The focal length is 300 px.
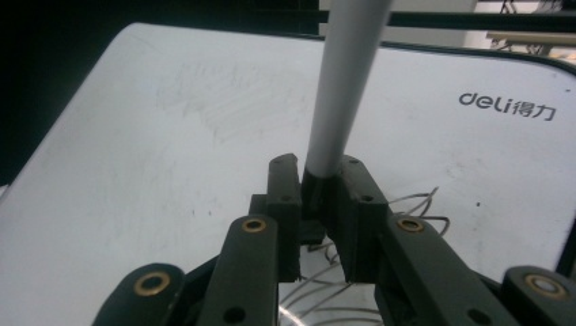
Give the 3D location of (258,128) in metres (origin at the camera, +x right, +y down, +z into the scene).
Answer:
(-0.015, -0.019, 0.162)

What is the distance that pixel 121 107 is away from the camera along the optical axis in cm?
25.3

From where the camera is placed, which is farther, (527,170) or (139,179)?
(139,179)

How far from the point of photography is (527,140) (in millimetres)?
99

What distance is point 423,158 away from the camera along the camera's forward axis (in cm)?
11.4

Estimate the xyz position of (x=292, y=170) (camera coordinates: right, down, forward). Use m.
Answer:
(0.002, 0.002, 0.095)

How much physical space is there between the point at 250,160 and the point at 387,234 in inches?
3.80

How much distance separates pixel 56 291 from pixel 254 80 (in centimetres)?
19.2

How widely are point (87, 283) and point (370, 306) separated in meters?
0.176

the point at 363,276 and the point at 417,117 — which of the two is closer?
the point at 363,276

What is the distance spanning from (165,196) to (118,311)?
0.135 metres

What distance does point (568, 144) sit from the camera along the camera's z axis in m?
0.093

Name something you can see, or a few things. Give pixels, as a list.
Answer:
- white marker (344, 87)

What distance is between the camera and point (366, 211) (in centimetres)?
7.4

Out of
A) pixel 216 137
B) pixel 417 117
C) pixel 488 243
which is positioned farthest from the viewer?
pixel 216 137

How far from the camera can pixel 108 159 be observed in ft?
0.754

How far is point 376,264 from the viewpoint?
78 mm

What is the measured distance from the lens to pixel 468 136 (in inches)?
4.28
